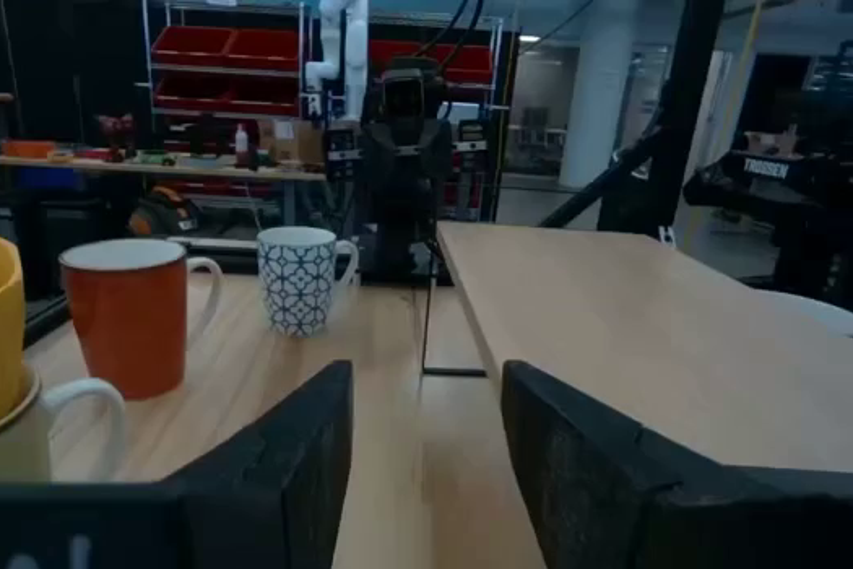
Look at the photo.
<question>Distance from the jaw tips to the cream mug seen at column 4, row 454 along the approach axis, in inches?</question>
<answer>3.4 inches</answer>
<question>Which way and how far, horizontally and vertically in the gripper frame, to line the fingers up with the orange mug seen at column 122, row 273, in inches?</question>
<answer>left 8.4 inches and down 2.5 inches</answer>
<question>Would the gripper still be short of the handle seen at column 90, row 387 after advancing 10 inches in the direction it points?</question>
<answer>no</answer>
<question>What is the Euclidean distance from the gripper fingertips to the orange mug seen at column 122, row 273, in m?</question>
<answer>0.358 meters</answer>
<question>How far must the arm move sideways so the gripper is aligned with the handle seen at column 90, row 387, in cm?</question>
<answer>left 17.4 centimeters</answer>
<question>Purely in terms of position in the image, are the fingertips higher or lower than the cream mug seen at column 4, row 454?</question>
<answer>higher</answer>
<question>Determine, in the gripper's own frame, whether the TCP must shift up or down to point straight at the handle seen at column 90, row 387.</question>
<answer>down</answer>
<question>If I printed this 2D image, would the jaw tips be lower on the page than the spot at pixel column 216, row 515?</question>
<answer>no</answer>
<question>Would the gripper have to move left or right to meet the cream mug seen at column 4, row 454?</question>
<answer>left</answer>
